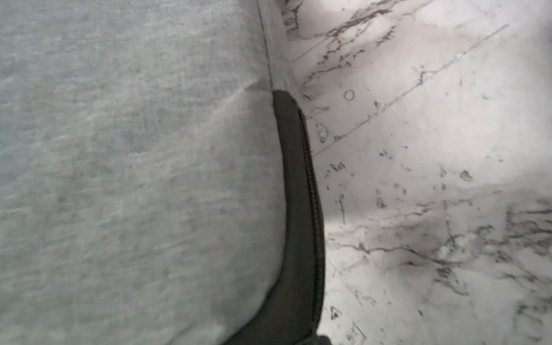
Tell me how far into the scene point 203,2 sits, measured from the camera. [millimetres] 117 millimetres
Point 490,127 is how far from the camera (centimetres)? 12.0 centimetres
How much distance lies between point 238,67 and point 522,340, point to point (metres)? 0.141 metres
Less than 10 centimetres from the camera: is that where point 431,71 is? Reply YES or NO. NO
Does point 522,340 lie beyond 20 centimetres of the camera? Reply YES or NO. NO
